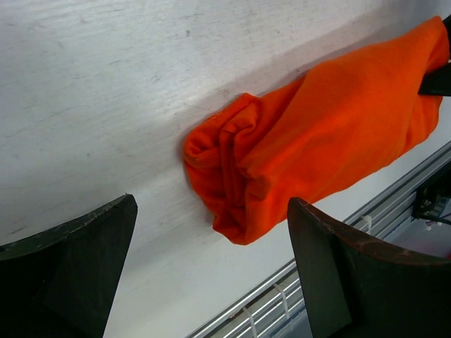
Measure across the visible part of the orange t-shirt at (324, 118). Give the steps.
True size ~ 9.3 cm
Opposite edges: (300, 76), (359, 180)
Size in the image = sqrt((359 - 300)**2 + (180 - 76)**2) = 120 px
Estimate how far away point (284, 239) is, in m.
0.29
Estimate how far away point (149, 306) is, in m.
0.22
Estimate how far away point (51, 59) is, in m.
0.13
